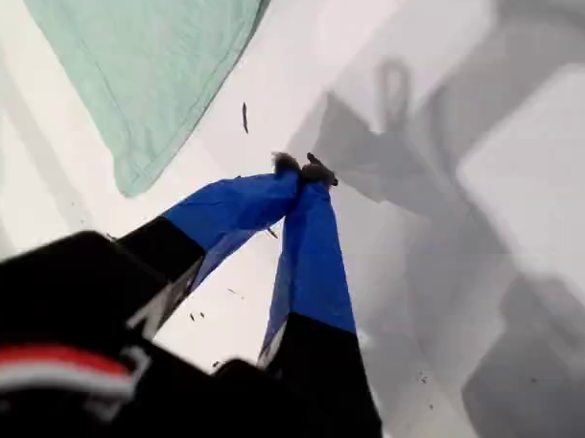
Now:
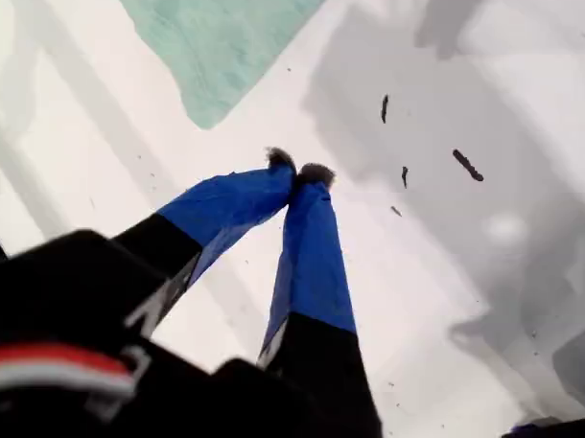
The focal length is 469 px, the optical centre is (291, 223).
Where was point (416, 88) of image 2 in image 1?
[269, 101]
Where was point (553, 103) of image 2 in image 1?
[380, 99]
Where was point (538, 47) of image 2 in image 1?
[358, 43]
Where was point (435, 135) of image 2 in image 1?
[291, 146]
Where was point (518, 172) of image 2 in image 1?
[363, 176]
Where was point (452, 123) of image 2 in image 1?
[302, 131]
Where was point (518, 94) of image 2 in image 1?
[350, 94]
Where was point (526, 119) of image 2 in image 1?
[360, 118]
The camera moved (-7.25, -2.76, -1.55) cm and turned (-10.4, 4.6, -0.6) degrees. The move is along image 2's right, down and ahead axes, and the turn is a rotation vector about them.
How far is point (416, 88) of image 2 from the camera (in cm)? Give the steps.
In image 1: (269, 101)
Lens distortion: small
With the camera's turn undone = (269, 101) rotated by (10.4, -4.6, 0.6) degrees = (230, 3)
Disparity in x = 230 - 416 = -186 px
Pixels from centre = 230 - 291 = -61 px
Depth = (focal length * move right - pixels from centre * move ahead) / disparity = (469 * (-7.25) - (-61) * (-1.55)) / (-186) = (-3400.25 - 94.55) / (-186) = -3494.8 / (-186) = 18.8 cm
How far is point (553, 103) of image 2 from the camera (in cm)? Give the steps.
In image 1: (380, 99)
Lens distortion: small
With the camera's turn undone = (380, 99) rotated by (10.4, -4.6, 0.6) degrees = (348, 5)
Disparity in x = 348 - 553 = -205 px
Pixels from centre = 348 - 291 = 57 px
Depth = (focal length * move right - pixels from centre * move ahead) / disparity = (469 * (-7.25) - 57 * (-1.55)) / (-205) = (-3400.25 - (-88.35)) / (-205) = -3311.9 / (-205) = 16.2 cm
